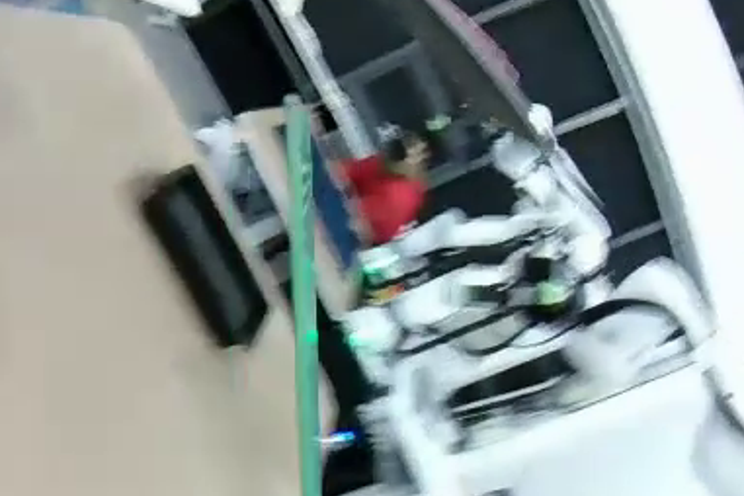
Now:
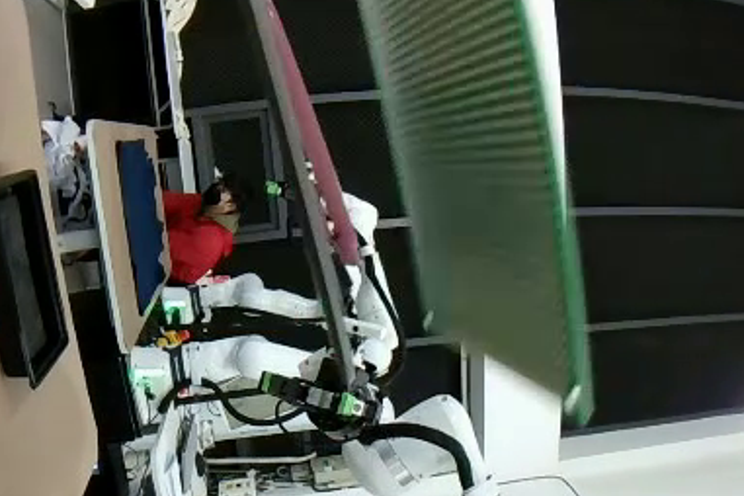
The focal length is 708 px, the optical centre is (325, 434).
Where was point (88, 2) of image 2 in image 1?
[193, 12]
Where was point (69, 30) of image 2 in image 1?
[192, 44]
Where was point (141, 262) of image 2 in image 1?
[330, 233]
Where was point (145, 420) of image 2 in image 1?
[374, 379]
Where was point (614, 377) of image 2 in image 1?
out of view
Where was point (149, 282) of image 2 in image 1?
[344, 250]
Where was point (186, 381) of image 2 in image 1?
[405, 332]
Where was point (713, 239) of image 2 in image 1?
out of view
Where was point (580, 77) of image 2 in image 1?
out of view
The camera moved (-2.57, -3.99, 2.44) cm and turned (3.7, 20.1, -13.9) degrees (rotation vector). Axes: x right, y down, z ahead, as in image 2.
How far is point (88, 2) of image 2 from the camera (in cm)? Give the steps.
Same point in image 1: (193, 12)
Lens distortion: too large to triangulate
Estimated depth ≈ 102.1 cm
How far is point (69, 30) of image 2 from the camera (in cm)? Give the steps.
Same point in image 1: (192, 44)
Lens distortion: too large to triangulate
Estimated depth ≈ 372.6 cm
